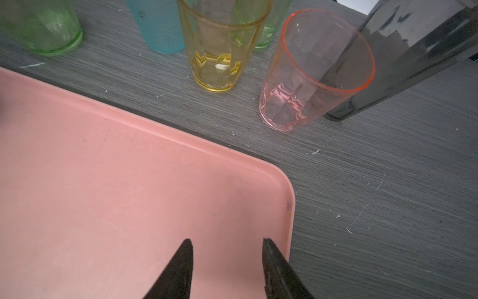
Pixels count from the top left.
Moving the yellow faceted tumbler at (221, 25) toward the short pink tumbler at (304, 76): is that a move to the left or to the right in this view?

right

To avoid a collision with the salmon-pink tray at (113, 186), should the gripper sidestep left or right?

right

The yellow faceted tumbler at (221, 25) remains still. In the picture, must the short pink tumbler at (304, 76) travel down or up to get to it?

up

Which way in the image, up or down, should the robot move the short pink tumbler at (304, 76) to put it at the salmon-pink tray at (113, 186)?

down

